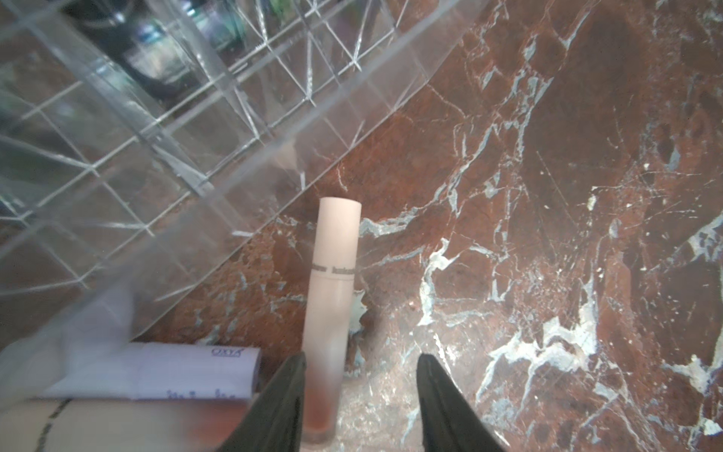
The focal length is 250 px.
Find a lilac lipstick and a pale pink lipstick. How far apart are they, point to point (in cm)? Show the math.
Lilac lipstick: pixel (187, 370), depth: about 9.0 cm
Pale pink lipstick: pixel (332, 282), depth: about 10.3 cm
Gap across the image: about 5.7 cm
Depth gap = 10.3 - 9.0 = 1.3 cm
Total distance = sqrt(gap across the image^2 + depth gap^2) = sqrt(5.7^2 + 1.3^2) = 5.8 cm
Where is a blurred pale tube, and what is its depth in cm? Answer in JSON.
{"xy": [117, 426], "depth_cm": 8.6}
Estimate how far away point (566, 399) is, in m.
0.141
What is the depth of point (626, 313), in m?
0.154
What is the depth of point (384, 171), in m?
0.127
